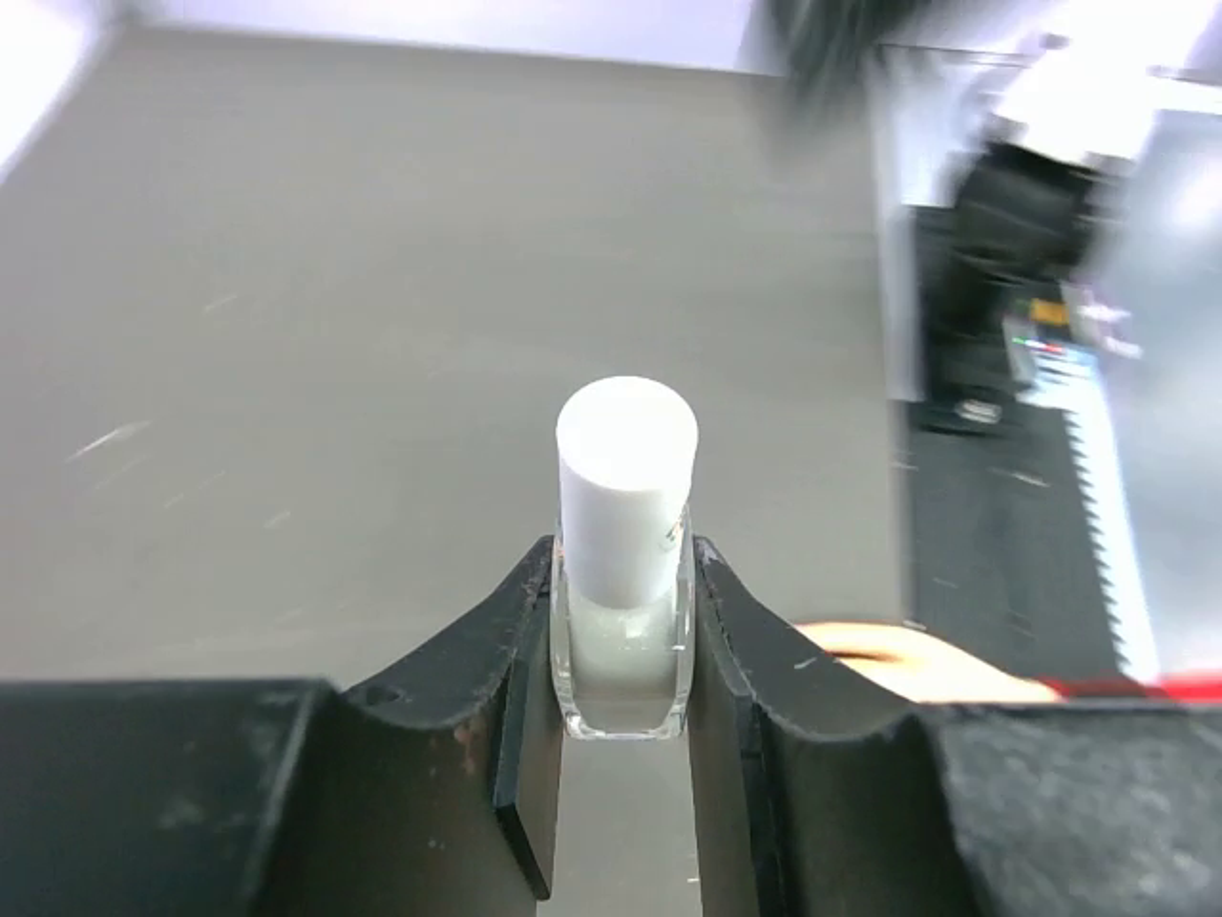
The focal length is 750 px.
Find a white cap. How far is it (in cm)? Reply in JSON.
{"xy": [625, 430], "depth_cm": 8.1}
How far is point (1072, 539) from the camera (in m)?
0.438
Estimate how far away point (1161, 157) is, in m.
0.606
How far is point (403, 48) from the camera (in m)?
0.678
